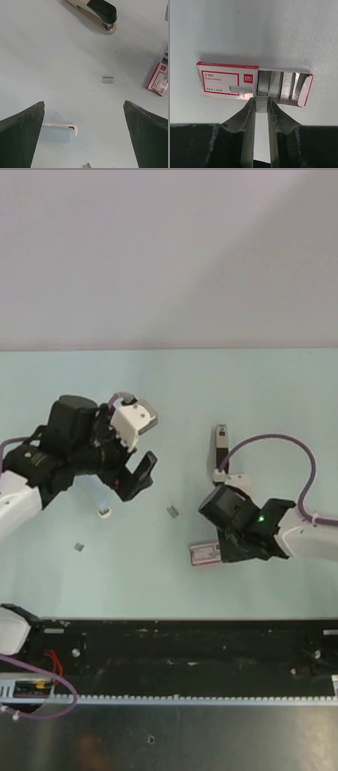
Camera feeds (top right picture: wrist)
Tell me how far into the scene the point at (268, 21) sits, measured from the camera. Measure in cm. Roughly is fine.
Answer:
Approximately 13 centimeters.
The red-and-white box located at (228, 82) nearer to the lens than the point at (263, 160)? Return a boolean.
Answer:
True
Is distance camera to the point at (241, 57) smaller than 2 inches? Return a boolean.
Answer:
False
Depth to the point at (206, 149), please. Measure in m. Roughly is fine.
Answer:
Approximately 0.03 meters.
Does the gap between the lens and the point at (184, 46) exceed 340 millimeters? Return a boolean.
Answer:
False
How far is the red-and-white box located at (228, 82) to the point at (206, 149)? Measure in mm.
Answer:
Approximately 125 millimeters.
